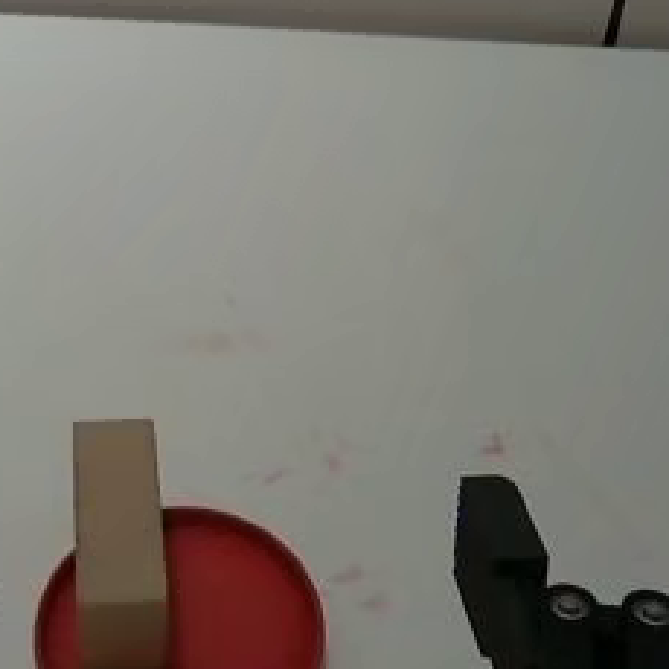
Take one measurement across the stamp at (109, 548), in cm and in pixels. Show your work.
Real span ≈ 2.0 cm
Endpoints: (73, 550), (163, 546)
Span in pixels = √((163 − 73)² + (550 − 546)²) = 90 px
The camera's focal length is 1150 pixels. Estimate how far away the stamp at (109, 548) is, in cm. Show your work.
Distance = focal length × real span / span in pixels = 1150 × 2.0 / 90 = 25.6 cm
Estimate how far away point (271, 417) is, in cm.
32.2
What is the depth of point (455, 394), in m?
0.329
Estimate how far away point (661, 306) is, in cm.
35.4
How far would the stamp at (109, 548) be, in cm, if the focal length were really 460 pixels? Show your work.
Distance = focal length × real span / span in pixels = 460 × 2.0 / 90 = 10.2 cm
